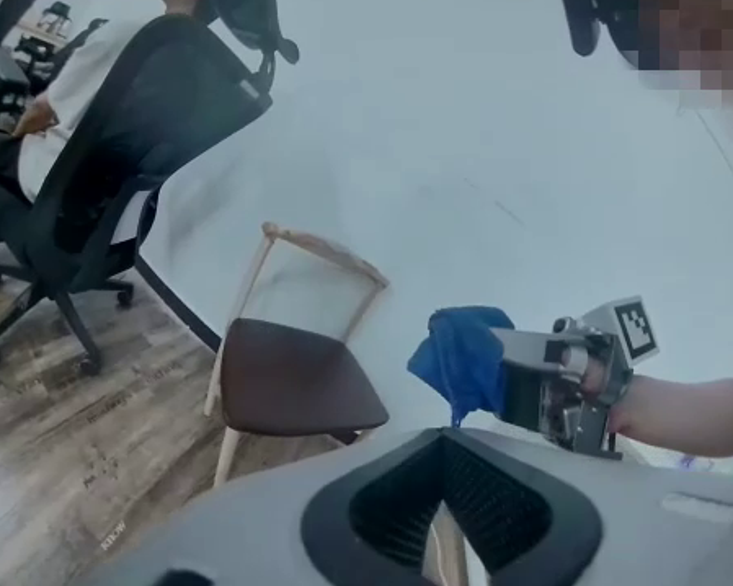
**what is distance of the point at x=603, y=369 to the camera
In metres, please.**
0.138

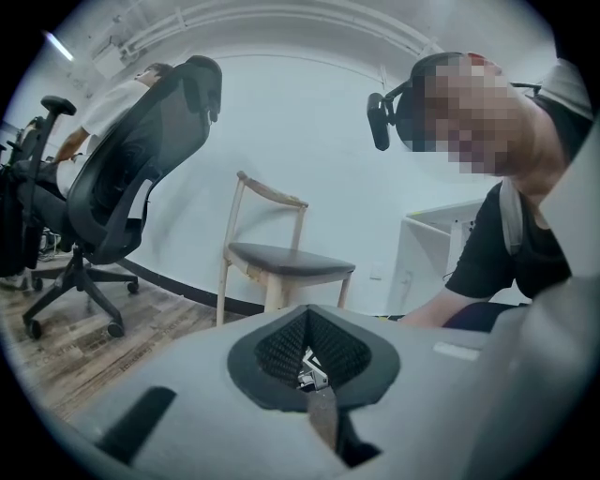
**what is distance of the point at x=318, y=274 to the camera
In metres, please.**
0.308

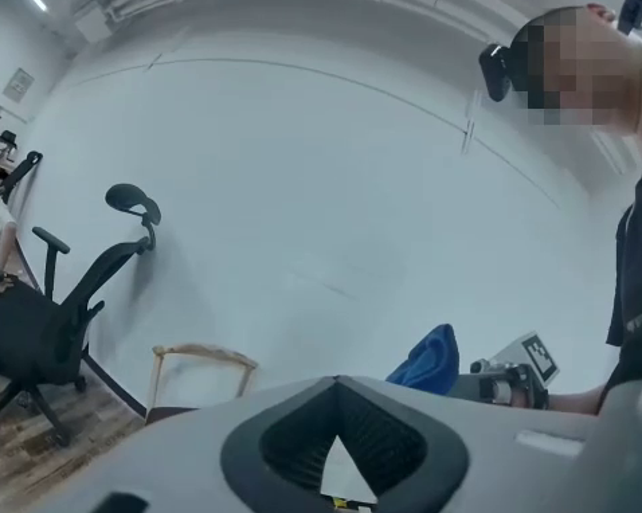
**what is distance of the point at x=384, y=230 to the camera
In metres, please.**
0.811

